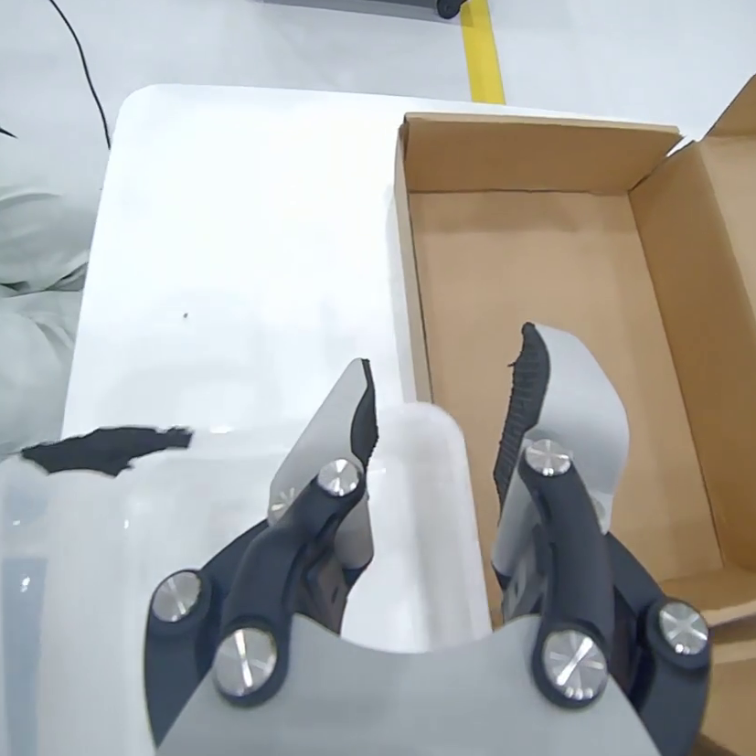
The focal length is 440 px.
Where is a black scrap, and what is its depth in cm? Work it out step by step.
Location: (101, 446)
Edge pixels: (26, 460), (188, 445)
Size in the image = sqrt((188 - 26)^2 + (460 - 445)^2) = 163 px
Actual size: about 6.2 cm
Distance = focal length * actual size / size in the image = 440 * 6.2 / 163 = 16.7 cm
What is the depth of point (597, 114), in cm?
115.9
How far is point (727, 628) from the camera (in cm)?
23.0
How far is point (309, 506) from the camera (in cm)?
8.0
